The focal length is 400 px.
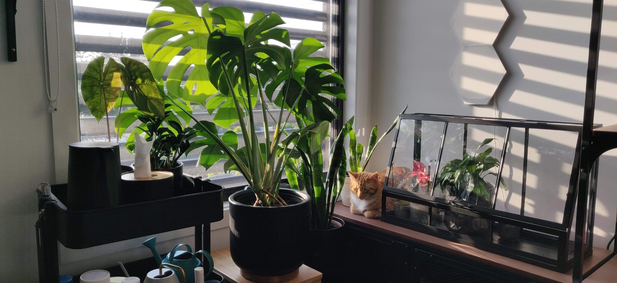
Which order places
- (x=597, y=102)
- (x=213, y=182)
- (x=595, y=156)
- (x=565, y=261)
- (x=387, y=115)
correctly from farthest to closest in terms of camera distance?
(x=387, y=115) → (x=213, y=182) → (x=597, y=102) → (x=565, y=261) → (x=595, y=156)

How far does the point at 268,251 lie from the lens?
1.38 m

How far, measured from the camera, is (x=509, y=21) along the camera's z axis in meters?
1.79

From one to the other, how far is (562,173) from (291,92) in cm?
101

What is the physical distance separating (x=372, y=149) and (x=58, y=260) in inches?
55.4

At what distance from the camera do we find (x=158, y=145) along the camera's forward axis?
4.42 feet

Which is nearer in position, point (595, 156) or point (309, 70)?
point (595, 156)

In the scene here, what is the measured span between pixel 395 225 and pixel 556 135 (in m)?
0.74

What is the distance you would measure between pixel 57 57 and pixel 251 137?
0.72 m

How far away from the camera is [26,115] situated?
1348 mm

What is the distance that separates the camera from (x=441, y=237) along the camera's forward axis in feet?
5.34

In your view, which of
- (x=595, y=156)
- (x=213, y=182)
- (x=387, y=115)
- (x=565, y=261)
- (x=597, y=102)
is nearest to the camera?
(x=595, y=156)

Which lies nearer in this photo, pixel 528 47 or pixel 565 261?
pixel 565 261

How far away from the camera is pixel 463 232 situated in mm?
1564

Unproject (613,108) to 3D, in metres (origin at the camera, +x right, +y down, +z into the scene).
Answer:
(1.15, -0.12, 1.51)

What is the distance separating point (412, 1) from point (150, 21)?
1.41m

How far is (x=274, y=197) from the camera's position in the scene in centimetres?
143

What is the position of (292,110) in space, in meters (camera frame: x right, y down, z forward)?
(-0.06, -0.13, 1.67)

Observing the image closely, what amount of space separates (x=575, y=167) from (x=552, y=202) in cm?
14

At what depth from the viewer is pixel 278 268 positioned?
1.41m

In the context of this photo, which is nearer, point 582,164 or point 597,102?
point 582,164

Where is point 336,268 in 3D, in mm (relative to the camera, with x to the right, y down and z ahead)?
(127, 581, 1843)

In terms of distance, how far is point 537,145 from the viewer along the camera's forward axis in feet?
4.79
